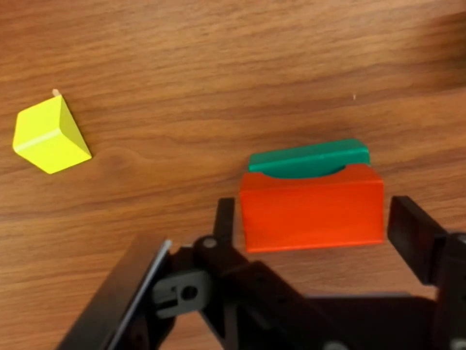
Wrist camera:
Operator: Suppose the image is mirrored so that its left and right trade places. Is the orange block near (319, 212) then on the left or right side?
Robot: left
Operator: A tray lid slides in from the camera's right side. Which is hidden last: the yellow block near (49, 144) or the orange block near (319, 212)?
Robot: the yellow block
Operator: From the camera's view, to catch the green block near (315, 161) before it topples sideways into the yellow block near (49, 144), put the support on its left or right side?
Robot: left
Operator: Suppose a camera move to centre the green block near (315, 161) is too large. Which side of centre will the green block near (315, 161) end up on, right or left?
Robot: left
